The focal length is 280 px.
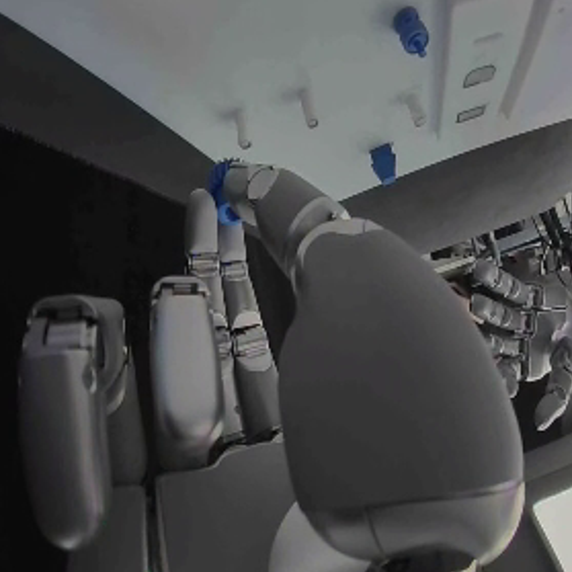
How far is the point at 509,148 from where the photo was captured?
23.6cm

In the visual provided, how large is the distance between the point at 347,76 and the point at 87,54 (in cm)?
13.7

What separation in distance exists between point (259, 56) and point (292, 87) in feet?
0.09

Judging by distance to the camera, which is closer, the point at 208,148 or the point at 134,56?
the point at 134,56

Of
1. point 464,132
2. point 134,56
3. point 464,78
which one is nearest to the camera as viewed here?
point 134,56

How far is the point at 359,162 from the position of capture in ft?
0.74

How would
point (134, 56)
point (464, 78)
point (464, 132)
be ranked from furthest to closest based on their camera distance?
point (464, 132) > point (464, 78) > point (134, 56)

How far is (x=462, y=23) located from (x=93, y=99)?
0.643 ft

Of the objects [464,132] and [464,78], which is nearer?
[464,78]

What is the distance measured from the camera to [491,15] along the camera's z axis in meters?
0.09

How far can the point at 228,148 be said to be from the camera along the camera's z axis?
17.9 cm

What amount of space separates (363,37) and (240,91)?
70 millimetres

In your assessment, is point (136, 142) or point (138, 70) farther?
point (136, 142)

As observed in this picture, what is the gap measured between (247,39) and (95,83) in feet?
0.26

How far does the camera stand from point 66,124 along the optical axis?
4.65 inches

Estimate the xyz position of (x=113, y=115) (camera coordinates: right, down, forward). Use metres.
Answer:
(-0.098, -0.076, 0.128)

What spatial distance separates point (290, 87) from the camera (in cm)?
14.2

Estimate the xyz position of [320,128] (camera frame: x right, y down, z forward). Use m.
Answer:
(0.024, -0.088, 0.179)

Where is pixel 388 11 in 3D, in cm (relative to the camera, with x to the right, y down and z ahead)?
(4.9, -10.6, 10.2)

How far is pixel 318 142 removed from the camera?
19.2 centimetres

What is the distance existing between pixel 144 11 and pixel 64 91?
58 millimetres

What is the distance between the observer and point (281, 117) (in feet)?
0.54

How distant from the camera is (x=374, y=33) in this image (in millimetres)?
114
